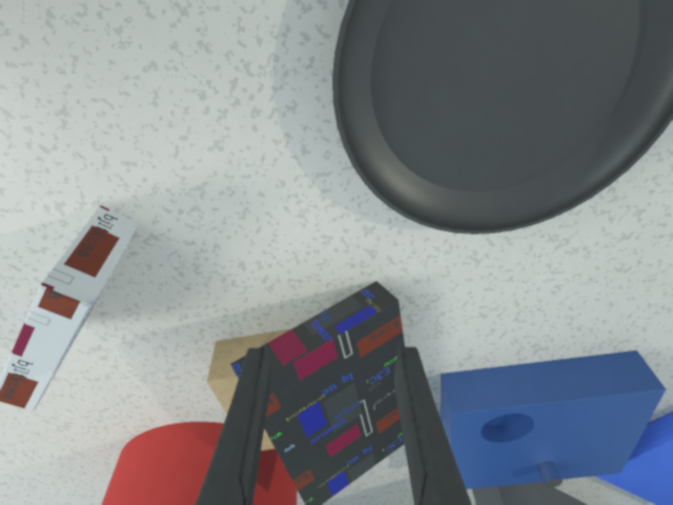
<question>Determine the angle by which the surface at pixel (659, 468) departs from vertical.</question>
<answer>90 degrees</answer>
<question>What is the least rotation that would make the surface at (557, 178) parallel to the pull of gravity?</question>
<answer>61 degrees</answer>
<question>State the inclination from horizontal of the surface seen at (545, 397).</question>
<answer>89 degrees</answer>
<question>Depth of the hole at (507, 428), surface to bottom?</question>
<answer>1.1 centimeters</answer>
